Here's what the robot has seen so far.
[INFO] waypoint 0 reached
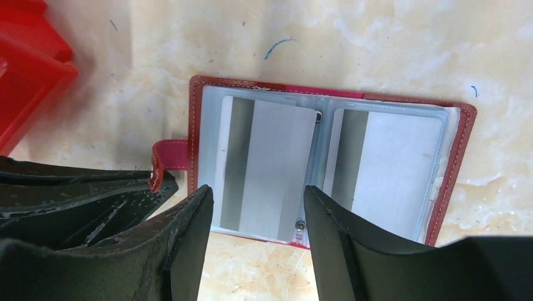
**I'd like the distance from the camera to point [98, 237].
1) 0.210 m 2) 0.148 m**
2) 0.148 m

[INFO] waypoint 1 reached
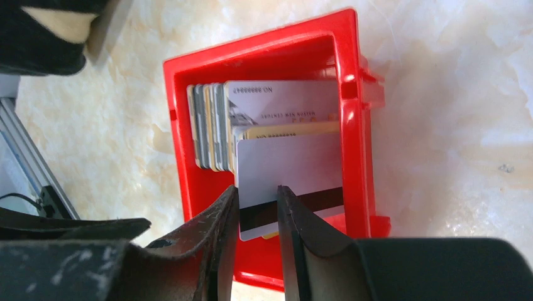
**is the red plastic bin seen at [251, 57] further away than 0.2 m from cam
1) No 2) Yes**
1) No

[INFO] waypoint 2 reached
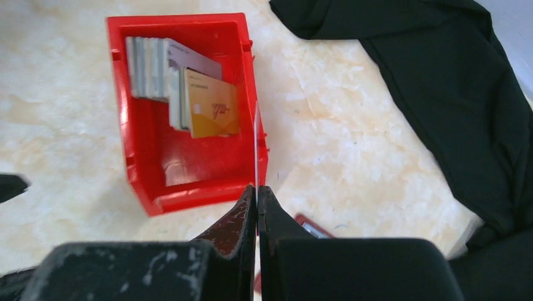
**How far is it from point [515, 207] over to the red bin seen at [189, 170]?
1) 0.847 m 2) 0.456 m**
2) 0.456 m

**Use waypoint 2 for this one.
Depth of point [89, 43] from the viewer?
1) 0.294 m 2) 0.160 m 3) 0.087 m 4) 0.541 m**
1) 0.294 m

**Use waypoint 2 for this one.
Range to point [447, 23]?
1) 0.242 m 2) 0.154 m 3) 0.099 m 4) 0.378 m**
4) 0.378 m

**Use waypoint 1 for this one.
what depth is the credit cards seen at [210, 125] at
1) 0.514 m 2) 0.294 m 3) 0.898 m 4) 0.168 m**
4) 0.168 m

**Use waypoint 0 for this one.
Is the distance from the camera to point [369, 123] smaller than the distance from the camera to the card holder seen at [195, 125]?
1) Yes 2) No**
1) Yes

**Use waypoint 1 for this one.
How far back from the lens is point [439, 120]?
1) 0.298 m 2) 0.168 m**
2) 0.168 m

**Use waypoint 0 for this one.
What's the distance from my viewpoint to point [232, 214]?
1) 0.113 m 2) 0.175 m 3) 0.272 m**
2) 0.175 m

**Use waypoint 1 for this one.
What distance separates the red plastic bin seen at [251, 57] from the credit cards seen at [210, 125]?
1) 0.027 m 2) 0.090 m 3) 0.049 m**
3) 0.049 m

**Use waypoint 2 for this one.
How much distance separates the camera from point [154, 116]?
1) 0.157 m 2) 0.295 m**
2) 0.295 m

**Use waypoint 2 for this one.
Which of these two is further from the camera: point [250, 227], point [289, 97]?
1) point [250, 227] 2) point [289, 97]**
2) point [289, 97]

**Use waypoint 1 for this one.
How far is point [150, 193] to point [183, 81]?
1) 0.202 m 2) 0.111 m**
1) 0.202 m

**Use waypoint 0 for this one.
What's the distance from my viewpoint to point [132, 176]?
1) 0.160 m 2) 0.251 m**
1) 0.160 m

